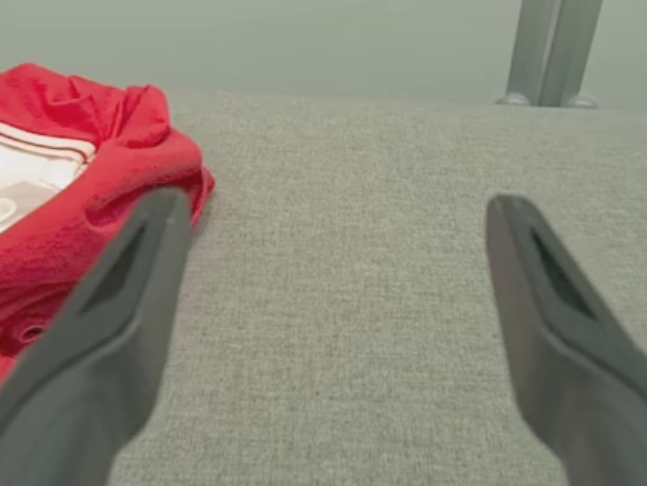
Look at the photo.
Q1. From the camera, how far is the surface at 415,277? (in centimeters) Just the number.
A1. 29.9

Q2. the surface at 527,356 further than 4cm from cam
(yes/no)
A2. yes

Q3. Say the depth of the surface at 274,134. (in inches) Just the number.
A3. 15.7

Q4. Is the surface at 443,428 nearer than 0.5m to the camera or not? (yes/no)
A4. yes

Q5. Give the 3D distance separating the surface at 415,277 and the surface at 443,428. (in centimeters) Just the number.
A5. 7.2

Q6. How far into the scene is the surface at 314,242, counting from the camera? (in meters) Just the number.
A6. 0.315

